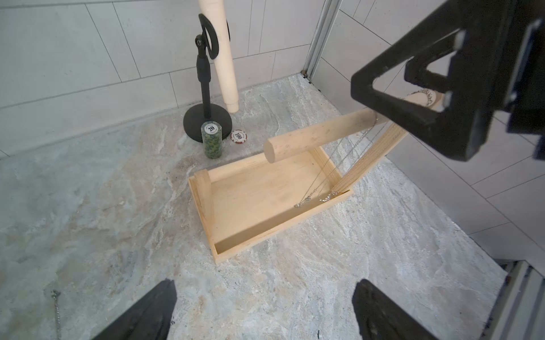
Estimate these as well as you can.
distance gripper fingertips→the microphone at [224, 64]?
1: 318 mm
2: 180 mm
1
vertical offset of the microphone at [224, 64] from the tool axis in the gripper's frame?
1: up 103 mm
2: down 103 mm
1
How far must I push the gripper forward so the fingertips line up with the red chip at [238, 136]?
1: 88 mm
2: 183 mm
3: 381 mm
3
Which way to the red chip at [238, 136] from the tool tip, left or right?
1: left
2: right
1
